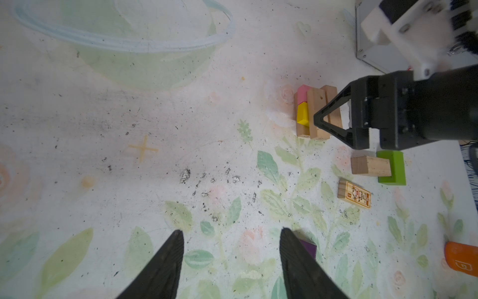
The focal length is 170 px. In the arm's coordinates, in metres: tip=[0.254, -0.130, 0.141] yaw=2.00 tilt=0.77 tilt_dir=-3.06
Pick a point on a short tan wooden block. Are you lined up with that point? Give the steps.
Short tan wooden block: pixel (372, 166)
Going straight down, the gripper lands at: (198, 213)
Offset right in the image ≈ 0.292 m
Offset up in the image ≈ 0.062 m
Image right, in the arm's axes = (cos(yaw), sin(yaw)) = (cos(2.00), sin(2.00)) = (-0.416, 0.909)
Image up, in the arm's axes = (-sin(yaw), cos(yaw)) = (-0.909, -0.416)
Move = offset right × image right + offset up × image up = 0.292 × (-0.416, 0.909) + 0.062 × (-0.909, -0.416) = (-0.178, 0.240) m
Target = tip + move = (0.254, -0.130) + (-0.178, 0.240) = (0.076, 0.110) m
Length of the move = √((-0.178)² + 0.240²) = 0.299 m
Lined up (within 0.02 m)? 0.299 ≥ 0.02, so no
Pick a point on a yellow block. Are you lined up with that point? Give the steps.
Yellow block: pixel (302, 109)
Going straight down, the gripper lands at: (198, 213)
Offset right in the image ≈ 0.152 m
Offset up in the image ≈ 0.142 m
Image right, in the arm's axes = (cos(yaw), sin(yaw)) = (cos(2.00), sin(2.00)) = (-0.416, 0.909)
Image up, in the arm's axes = (-sin(yaw), cos(yaw)) = (-0.909, -0.416)
Move = offset right × image right + offset up × image up = 0.152 × (-0.416, 0.909) + 0.142 × (-0.909, -0.416) = (-0.192, 0.079) m
Target = tip + move = (0.254, -0.130) + (-0.192, 0.079) = (0.062, -0.051) m
Length of the move = √((-0.192)² + 0.079²) = 0.208 m
Lined up (within 0.02 m)? 0.208 ≥ 0.02, so no
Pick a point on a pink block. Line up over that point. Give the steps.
Pink block: pixel (302, 89)
Going straight down, the gripper lands at: (198, 213)
Offset right in the image ≈ 0.156 m
Offset up in the image ≈ 0.174 m
Image right, in the arm's axes = (cos(yaw), sin(yaw)) = (cos(2.00), sin(2.00)) = (-0.416, 0.909)
Image up, in the arm's axes = (-sin(yaw), cos(yaw)) = (-0.909, -0.416)
Move = offset right × image right + offset up × image up = 0.156 × (-0.416, 0.909) + 0.174 × (-0.909, -0.416) = (-0.223, 0.069) m
Target = tip + move = (0.254, -0.130) + (-0.223, 0.069) = (0.031, -0.061) m
Length of the move = √((-0.223)² + 0.069²) = 0.233 m
Lined up to begin with (within 0.02 m)? 0.233 ≥ 0.02, so no
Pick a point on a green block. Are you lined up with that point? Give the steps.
Green block: pixel (397, 180)
Going straight down, the gripper lands at: (198, 213)
Offset right in the image ≈ 0.353 m
Offset up in the image ≈ 0.041 m
Image right, in the arm's axes = (cos(yaw), sin(yaw)) = (cos(2.00), sin(2.00)) = (-0.416, 0.909)
Image up, in the arm's axes = (-sin(yaw), cos(yaw)) = (-0.909, -0.416)
Move = offset right × image right + offset up × image up = 0.353 × (-0.416, 0.909) + 0.041 × (-0.909, -0.416) = (-0.184, 0.304) m
Target = tip + move = (0.254, -0.130) + (-0.184, 0.304) = (0.070, 0.174) m
Length of the move = √((-0.184)² + 0.304²) = 0.355 m
Lined up (within 0.02 m)? 0.355 ≥ 0.02, so no
